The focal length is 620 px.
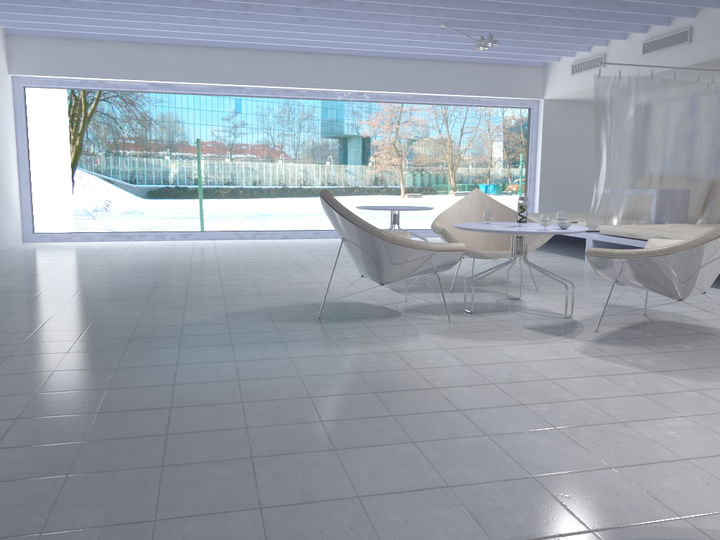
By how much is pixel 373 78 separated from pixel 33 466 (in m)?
7.40

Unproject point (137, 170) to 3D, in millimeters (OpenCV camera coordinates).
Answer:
(-3386, -1514, 9489)

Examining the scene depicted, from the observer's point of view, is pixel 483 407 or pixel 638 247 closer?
pixel 483 407

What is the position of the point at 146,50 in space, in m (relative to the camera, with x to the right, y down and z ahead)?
(-2.62, -2.70, 7.66)

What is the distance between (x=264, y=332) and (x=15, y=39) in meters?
6.11

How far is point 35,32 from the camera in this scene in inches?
288

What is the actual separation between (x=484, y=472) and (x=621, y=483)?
0.37 metres

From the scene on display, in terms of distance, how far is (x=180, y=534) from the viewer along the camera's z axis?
143 cm

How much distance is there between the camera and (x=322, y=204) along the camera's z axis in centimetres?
367

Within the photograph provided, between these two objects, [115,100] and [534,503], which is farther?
[115,100]

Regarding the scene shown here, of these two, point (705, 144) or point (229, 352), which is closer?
point (229, 352)

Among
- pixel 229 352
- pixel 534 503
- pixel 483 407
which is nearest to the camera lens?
pixel 534 503

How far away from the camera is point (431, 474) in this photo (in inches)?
68.5

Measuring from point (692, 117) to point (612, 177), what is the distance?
1074mm

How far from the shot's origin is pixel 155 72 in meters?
7.72

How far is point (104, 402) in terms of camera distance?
7.45 feet

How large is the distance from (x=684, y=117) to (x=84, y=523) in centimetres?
673

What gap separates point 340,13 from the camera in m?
6.42

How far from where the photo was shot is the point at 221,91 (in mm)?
8065

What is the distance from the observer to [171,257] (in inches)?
253

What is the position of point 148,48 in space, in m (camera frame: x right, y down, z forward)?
(-2.60, -2.72, 7.66)

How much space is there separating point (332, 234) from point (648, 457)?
7019mm

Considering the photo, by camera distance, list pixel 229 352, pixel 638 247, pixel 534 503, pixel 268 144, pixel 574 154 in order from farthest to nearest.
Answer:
pixel 268 144, pixel 574 154, pixel 638 247, pixel 229 352, pixel 534 503
